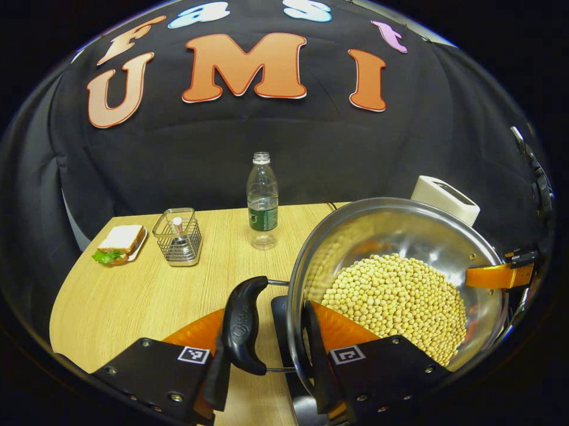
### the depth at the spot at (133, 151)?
39.2 cm

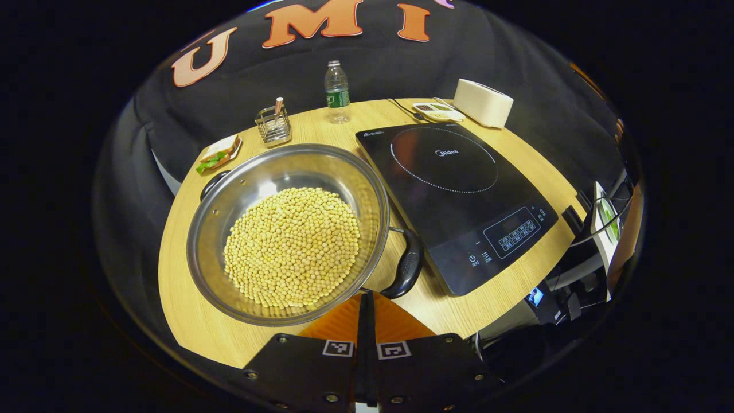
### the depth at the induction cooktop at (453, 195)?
21.6 cm

